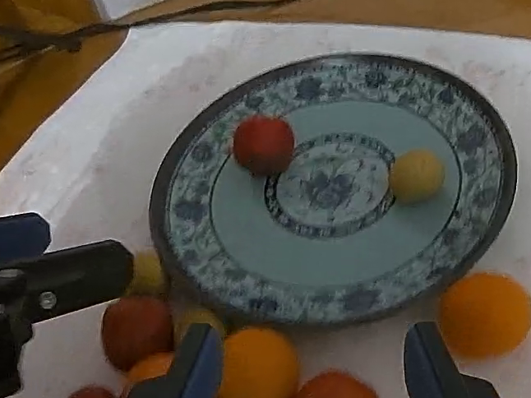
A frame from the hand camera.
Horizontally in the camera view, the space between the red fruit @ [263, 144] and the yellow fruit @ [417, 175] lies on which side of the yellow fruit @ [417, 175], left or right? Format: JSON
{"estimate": "left"}
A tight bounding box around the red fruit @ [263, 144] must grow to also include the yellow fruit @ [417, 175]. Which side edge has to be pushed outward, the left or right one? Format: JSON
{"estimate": "right"}
